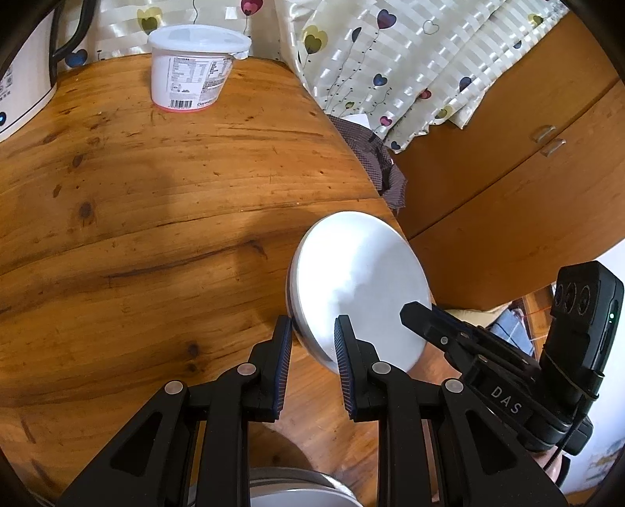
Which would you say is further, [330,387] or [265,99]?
[265,99]

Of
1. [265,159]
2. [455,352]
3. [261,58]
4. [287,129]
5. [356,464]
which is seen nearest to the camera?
[455,352]

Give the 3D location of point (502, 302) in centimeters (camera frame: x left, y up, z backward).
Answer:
(-70.7, -17.6, -67.5)

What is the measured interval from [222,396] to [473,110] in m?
0.949

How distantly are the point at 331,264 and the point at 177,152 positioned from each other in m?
0.174

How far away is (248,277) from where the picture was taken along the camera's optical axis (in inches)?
6.80

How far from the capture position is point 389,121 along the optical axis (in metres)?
0.716

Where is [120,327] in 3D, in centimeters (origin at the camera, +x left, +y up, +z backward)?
(12.2, -4.6, -11.2)

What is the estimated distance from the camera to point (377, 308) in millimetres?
170

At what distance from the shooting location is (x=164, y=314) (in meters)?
0.132

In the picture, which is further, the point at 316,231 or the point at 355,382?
the point at 316,231

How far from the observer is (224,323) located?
14.9cm

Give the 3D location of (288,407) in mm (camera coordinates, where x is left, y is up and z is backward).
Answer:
(16, -107, -143)

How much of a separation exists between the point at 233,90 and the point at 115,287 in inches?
11.51

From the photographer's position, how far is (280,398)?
7.3 centimetres

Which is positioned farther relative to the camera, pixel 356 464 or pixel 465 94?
pixel 465 94

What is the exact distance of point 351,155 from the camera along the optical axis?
0.314m

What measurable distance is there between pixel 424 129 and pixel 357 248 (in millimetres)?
794

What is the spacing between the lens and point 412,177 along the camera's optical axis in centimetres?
85.6

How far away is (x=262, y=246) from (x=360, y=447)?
0.189m

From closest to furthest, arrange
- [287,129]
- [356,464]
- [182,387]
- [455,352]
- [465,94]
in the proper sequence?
[182,387], [455,352], [356,464], [287,129], [465,94]

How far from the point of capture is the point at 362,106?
0.703m

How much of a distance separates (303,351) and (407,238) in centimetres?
89.7
